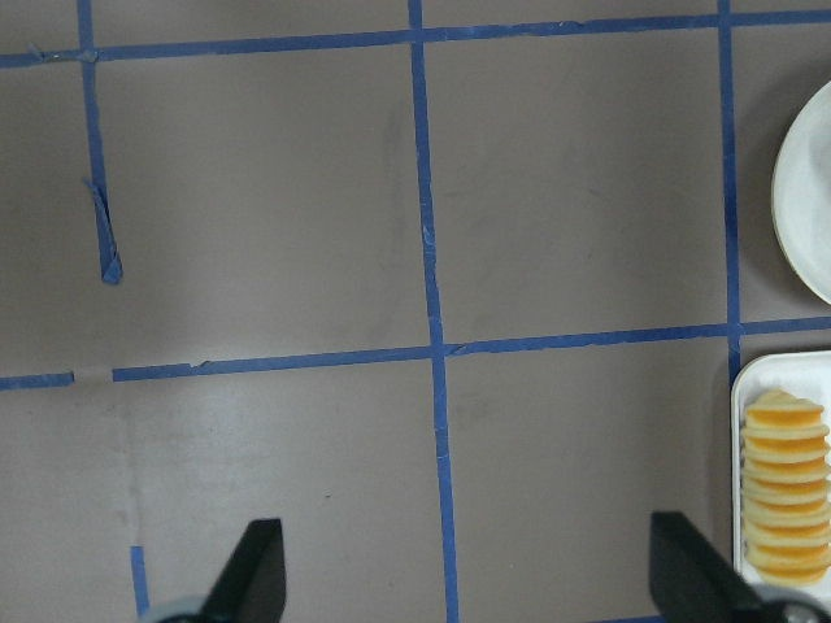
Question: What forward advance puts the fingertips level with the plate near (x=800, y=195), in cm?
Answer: 32.5 centimetres

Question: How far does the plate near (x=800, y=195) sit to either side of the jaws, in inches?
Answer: 11.2 inches right

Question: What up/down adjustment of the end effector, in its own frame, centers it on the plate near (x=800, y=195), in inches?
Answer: 4.5 inches up

